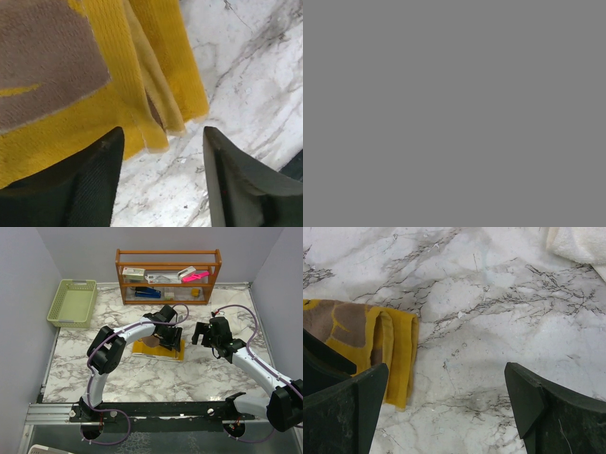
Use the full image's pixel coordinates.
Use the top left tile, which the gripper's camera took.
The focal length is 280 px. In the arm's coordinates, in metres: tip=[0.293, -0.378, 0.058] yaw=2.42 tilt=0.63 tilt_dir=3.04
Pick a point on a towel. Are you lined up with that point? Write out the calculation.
Towel: pixel (32, 70)
Going straight down, the gripper lands at: (150, 119)
Error right in the picture ≈ -0.053 m
Error up in the picture ≈ 0.044 m
Picture right, in the arm's axes = (cos(yaw), sin(yaw)) = (cos(2.42), sin(2.42)) = (-0.751, 0.661)
Picture up, in the arm's axes = (-sin(yaw), cos(yaw)) = (-0.661, -0.751)
Move = error right × picture right + error up × picture up = -0.053 × (-0.751, 0.661) + 0.044 × (-0.661, -0.751) = (0.011, -0.068) m
Goal = tip + move = (0.293, -0.378) + (0.011, -0.068) = (0.304, -0.446) m
Length of the move = √(0.011² + (-0.068)²) = 0.069 m
Lined up (within 0.02 m)? 0.069 ≥ 0.02, so no
